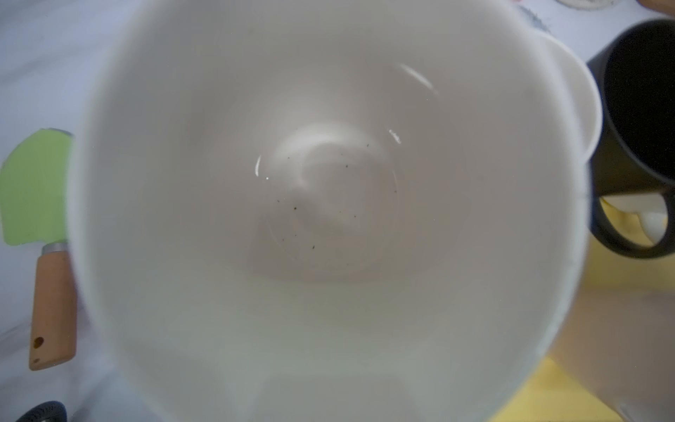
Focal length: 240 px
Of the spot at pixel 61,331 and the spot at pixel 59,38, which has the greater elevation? The spot at pixel 61,331
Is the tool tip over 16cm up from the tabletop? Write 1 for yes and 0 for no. 0
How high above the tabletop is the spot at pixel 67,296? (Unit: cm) 2.1cm
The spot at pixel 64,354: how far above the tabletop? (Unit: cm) 2.7cm
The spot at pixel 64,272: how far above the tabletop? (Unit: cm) 2.1cm
